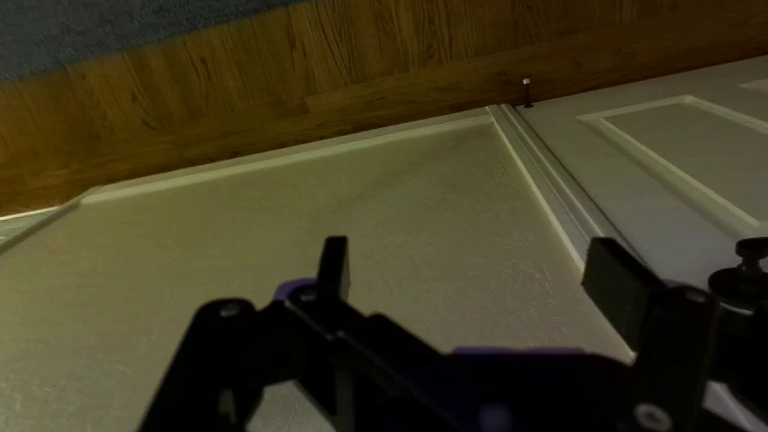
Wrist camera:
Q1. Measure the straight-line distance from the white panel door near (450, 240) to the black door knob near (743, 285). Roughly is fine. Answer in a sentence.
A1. A straight line from the white panel door near (450, 240) to the black door knob near (743, 285) would be 349 mm long.

